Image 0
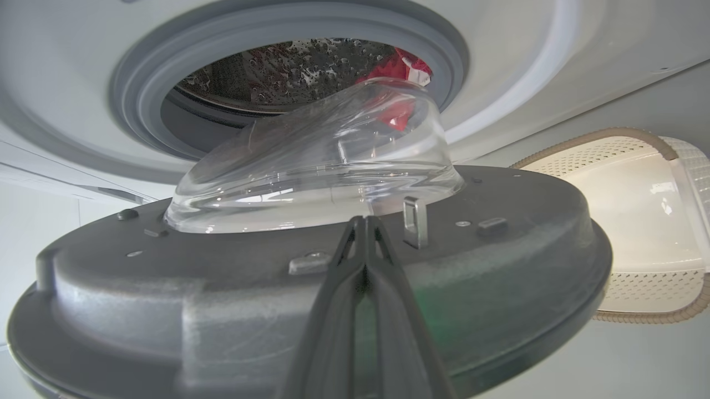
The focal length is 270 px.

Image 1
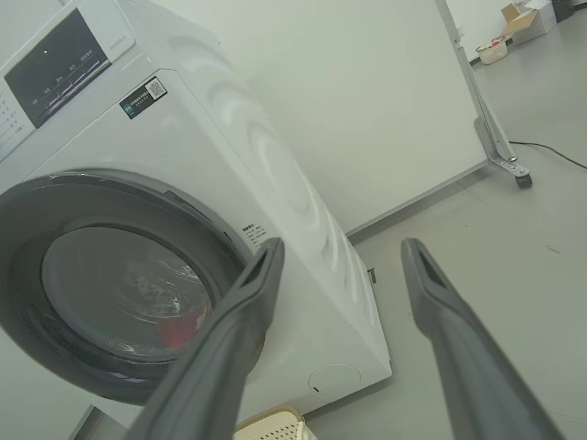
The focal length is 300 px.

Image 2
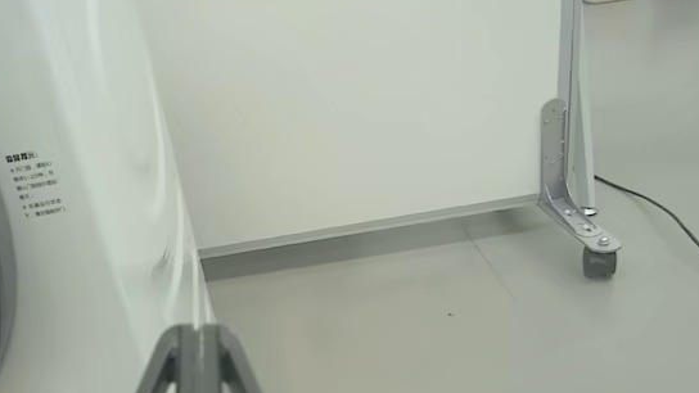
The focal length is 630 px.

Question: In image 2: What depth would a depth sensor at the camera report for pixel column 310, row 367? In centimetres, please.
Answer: around 83.6 cm

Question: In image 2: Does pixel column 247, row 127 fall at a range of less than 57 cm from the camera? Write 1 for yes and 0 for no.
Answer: 0

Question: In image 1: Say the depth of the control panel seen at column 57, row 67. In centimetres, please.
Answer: around 37.4 cm

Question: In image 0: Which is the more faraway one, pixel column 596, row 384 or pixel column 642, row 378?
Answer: pixel column 596, row 384

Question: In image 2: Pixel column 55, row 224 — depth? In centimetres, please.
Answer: around 36.3 cm

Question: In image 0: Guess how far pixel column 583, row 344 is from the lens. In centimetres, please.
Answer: around 41.9 cm

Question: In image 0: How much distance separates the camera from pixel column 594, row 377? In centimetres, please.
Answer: around 40.2 cm

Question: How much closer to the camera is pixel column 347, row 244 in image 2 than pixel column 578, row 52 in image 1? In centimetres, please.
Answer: 20.1 cm

